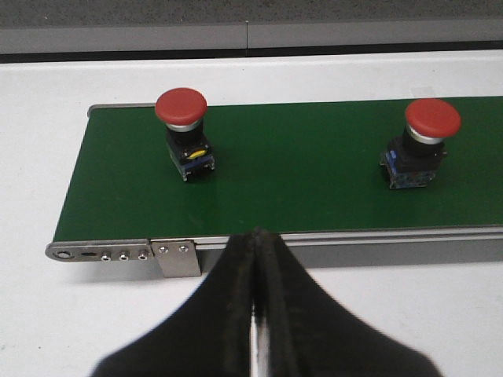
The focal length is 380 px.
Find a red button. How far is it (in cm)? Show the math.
Position in the image: (181, 106)
Edges: (155, 106), (207, 106)
Size in the image = 207 - 155 = 52 px
Physical size ≈ 3.8 cm
Distance = focal length · physical size / size in the image = 380 · 3.8 / 52 = 27.8 cm
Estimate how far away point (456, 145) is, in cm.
35.5
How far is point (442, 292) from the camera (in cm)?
34.4
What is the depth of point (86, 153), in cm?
35.3
